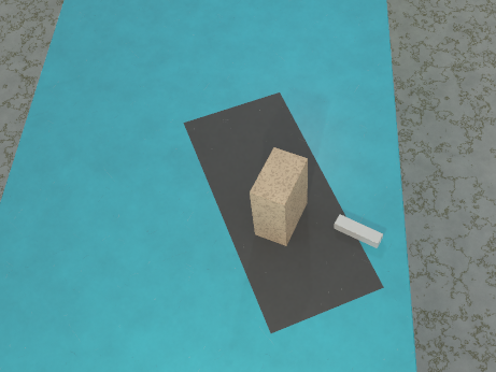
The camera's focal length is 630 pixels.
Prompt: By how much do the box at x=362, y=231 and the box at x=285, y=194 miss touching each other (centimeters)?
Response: About 7.1cm.

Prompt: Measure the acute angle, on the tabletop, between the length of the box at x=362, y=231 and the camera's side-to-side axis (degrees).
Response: About 31°.

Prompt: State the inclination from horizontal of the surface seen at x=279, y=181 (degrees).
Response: About 0°.

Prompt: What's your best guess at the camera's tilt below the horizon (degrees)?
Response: About 57°.

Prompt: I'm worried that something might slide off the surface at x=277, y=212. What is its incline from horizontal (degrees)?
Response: About 90°.

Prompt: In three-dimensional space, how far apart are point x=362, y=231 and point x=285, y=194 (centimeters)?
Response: About 19.7cm.

